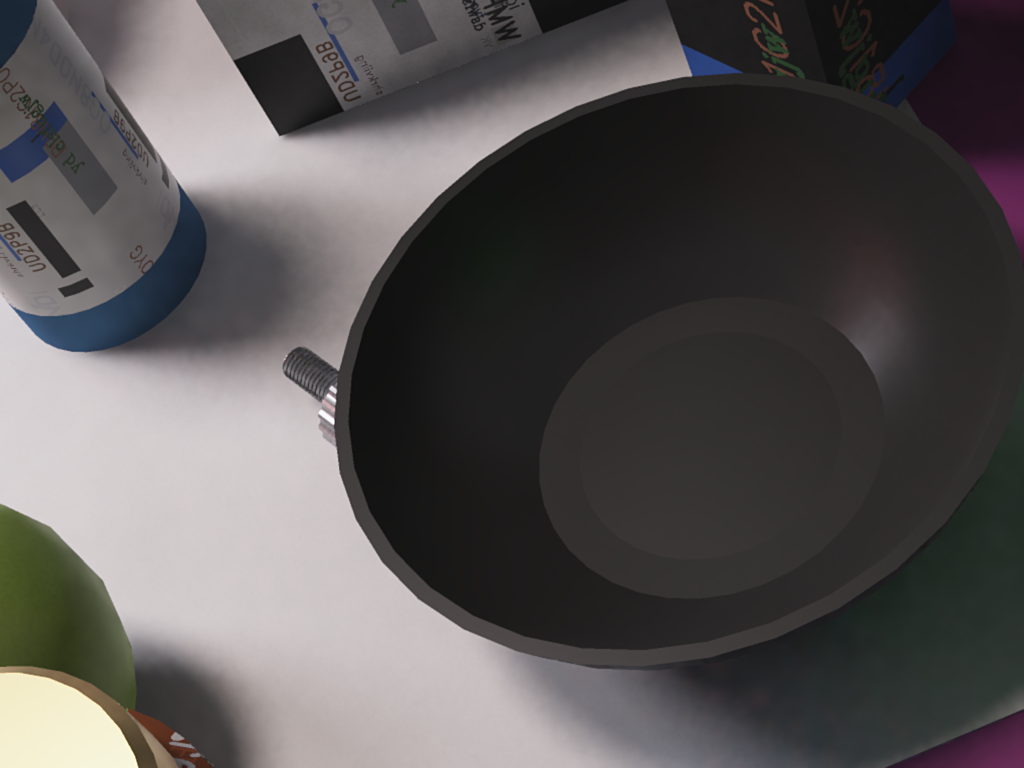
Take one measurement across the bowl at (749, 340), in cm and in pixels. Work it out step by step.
Actual size ≈ 13.1 cm
Edges: (362, 529), (1004, 216)
Apparent size = √((1004 - 362)² + (529 - 216)²) = 714 px
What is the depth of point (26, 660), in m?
0.359
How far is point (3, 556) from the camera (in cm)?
36.8
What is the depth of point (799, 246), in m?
0.414
